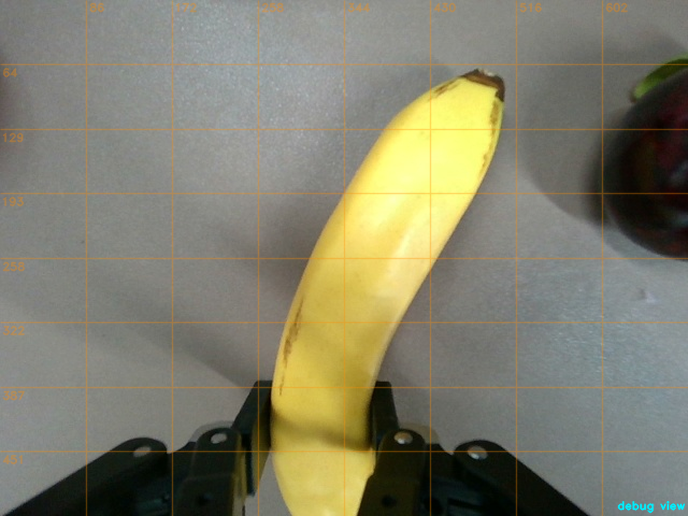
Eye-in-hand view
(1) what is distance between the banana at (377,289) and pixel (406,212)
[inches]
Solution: 1.0
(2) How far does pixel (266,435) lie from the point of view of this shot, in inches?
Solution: 5.7
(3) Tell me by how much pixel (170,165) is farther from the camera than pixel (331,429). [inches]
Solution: 1.0
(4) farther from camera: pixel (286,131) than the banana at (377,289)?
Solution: yes
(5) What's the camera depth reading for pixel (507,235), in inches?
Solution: 6.2
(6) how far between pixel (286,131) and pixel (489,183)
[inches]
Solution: 3.1
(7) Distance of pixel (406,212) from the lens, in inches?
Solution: 4.8
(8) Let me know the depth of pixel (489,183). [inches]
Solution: 6.1
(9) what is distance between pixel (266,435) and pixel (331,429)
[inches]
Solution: 1.0
